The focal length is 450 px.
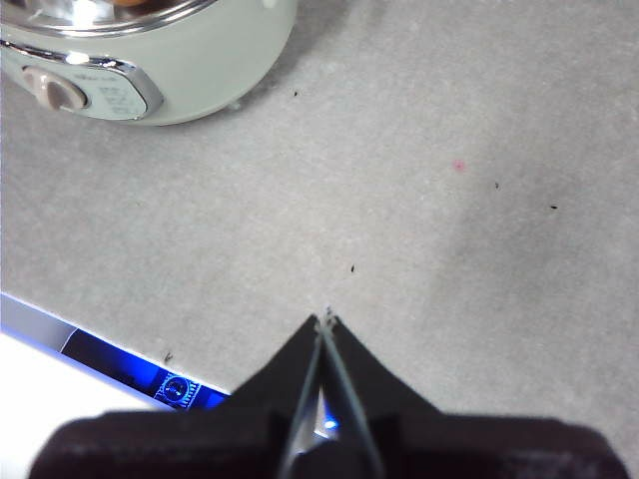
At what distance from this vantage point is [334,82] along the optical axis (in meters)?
0.413

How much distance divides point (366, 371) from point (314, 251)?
0.289 meters

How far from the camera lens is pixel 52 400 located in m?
0.345

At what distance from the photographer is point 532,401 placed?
0.368 meters

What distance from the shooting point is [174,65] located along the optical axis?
30.1 cm

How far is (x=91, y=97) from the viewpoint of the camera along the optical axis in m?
0.311

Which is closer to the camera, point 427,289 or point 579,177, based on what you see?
point 427,289

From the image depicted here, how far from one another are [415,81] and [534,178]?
0.456 ft

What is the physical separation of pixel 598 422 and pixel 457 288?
0.155 m

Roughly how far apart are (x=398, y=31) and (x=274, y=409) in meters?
0.422

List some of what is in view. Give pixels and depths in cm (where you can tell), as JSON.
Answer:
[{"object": "pot", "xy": [180, 69], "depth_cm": 30.6}, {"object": "blue-lit strip", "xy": [150, 373]}]

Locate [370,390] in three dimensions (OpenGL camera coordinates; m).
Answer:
(0.008, -0.029, -0.086)

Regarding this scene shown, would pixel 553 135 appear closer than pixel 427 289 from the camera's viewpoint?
No

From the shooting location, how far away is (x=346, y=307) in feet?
1.229

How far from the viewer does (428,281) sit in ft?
1.254

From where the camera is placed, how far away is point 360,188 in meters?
0.395

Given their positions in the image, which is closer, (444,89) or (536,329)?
(536,329)

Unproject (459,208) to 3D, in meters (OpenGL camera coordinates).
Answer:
(0.116, 0.026, -0.396)
